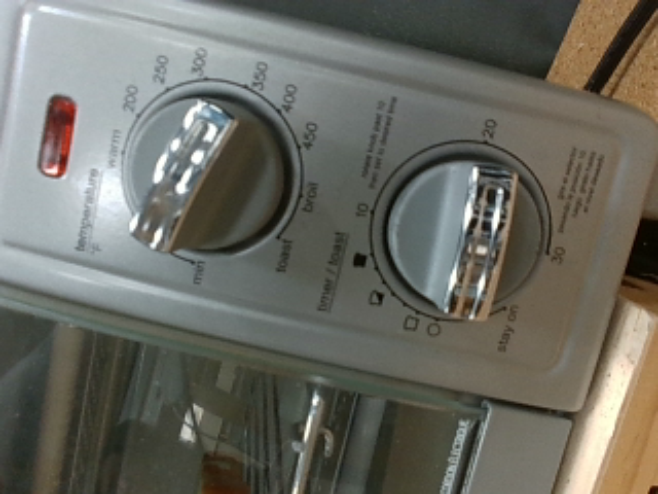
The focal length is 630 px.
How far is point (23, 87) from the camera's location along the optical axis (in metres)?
0.152

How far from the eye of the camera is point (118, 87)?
148mm

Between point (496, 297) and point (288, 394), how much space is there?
5.9cm

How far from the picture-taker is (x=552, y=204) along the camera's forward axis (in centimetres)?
15.1

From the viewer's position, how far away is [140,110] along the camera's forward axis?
0.148 meters

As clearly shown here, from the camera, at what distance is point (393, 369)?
0.157 m

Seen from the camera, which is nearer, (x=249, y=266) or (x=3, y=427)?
(x=249, y=266)

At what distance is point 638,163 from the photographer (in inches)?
5.97

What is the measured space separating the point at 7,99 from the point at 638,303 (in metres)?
0.163

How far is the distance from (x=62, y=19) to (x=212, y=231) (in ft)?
0.202

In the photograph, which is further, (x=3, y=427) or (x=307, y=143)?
(x=3, y=427)

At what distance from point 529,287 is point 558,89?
1.87 inches

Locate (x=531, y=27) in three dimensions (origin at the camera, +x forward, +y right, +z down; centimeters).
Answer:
(38.4, 11.6, -13.2)

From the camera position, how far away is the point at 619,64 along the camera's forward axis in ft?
1.012

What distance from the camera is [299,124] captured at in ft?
0.479

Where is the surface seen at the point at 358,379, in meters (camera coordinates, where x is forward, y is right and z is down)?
(0.161, 0.005, 0.034)

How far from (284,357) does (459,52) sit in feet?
0.944

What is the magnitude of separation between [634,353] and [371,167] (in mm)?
79

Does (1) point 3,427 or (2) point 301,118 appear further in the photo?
(1) point 3,427

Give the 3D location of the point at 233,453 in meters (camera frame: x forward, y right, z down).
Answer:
(0.169, -0.029, 0.056)

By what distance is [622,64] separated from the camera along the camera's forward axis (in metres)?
0.307
